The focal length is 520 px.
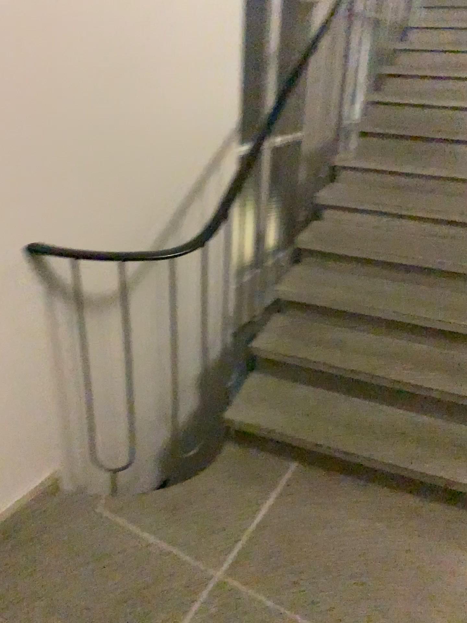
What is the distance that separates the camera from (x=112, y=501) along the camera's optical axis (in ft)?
6.07

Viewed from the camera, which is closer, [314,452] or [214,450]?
[314,452]

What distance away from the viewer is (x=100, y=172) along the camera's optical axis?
1.72m

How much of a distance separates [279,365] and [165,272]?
676 mm

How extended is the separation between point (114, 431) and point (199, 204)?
105 cm

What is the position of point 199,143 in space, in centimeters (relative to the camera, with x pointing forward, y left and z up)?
(221, 14, 69)

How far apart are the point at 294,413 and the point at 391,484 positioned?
1.47 feet

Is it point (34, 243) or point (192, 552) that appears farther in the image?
point (192, 552)

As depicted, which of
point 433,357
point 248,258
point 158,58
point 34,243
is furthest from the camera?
point 248,258

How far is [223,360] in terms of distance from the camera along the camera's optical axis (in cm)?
284

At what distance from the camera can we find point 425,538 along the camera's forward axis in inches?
68.5

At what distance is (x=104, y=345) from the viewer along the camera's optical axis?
6.41 ft

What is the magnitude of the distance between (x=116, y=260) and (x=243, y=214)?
3.68 feet

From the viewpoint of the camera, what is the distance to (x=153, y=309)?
2211 millimetres

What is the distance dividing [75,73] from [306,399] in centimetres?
148

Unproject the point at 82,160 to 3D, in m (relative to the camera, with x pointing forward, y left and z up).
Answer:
(1.64, 0.47, 0.46)

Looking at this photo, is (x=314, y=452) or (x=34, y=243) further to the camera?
(x=314, y=452)

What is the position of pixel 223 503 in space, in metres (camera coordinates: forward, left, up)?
(1.84, 0.03, -0.71)

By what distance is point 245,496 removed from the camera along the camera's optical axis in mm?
1878

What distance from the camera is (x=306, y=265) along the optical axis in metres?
2.57

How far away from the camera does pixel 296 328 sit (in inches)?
94.2

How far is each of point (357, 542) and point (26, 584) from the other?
1.04 meters

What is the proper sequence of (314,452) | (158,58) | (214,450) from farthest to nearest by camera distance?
1. (214,450)
2. (314,452)
3. (158,58)
